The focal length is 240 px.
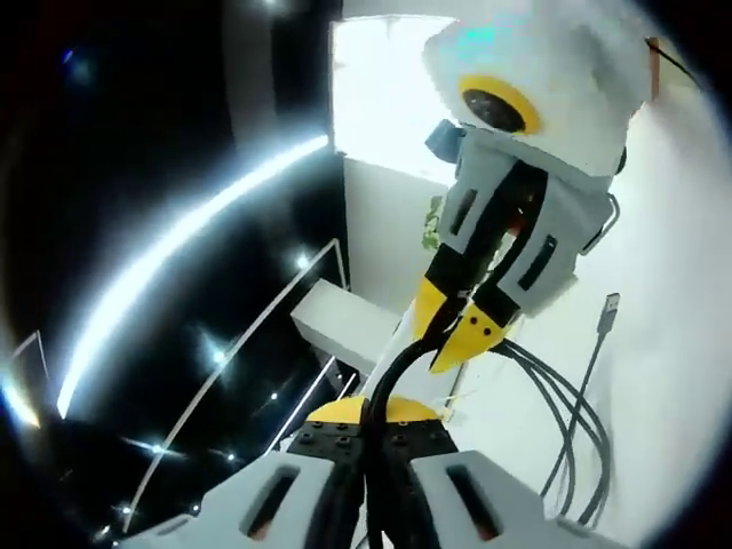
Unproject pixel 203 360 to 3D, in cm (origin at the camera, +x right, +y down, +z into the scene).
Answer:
(-205.2, 98.5, 223.2)

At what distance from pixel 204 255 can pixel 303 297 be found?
1718 mm

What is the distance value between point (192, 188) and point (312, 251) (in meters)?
2.079

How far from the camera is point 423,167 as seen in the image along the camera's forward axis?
2451mm

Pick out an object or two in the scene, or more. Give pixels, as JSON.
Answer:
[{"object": "white desktop", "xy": [675, 378]}]

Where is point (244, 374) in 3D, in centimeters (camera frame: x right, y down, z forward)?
(-191.3, 141.0, 297.6)

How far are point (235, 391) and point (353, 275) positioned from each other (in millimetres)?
3047

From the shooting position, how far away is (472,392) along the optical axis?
45.8 cm

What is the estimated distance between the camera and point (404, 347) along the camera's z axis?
0.712 meters

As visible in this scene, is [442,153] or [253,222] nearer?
[442,153]

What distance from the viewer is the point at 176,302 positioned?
1763 millimetres

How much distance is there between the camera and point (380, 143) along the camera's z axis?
249.5cm

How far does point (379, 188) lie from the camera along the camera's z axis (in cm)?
296.7

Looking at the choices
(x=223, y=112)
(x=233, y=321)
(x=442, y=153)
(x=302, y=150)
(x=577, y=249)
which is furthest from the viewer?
(x=233, y=321)

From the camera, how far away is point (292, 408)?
4409 mm

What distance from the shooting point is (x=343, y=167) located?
311.7 cm

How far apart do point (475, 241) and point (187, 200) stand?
7.353 ft

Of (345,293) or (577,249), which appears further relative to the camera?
(345,293)
